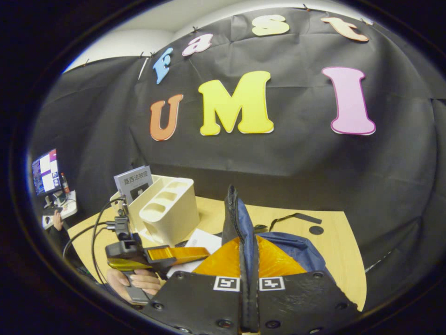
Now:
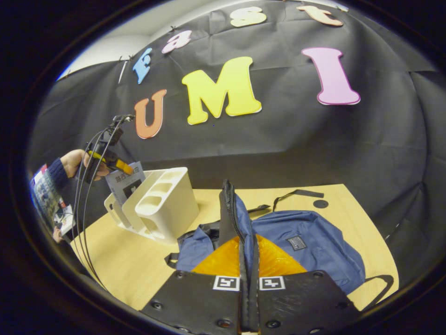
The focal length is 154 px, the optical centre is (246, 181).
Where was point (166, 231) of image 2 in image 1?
[166, 237]
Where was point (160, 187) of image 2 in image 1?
[166, 195]
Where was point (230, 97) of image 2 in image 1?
[243, 113]
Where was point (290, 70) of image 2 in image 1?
[307, 90]
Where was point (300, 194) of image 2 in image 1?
[298, 218]
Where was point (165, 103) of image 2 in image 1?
[180, 109]
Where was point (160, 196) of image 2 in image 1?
[164, 206]
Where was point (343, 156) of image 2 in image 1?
[347, 186]
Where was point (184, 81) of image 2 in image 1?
[200, 89]
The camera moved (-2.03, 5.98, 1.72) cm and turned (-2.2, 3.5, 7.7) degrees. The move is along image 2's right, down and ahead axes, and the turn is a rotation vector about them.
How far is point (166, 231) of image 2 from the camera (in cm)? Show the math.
Match in image 1: (166, 237)
Lens distortion: too large to triangulate
Depth by eye ≈ 36.4 cm
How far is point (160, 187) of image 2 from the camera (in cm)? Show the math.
Match in image 1: (166, 195)
Lens distortion: too large to triangulate
Depth by eye ≈ 45.2 cm
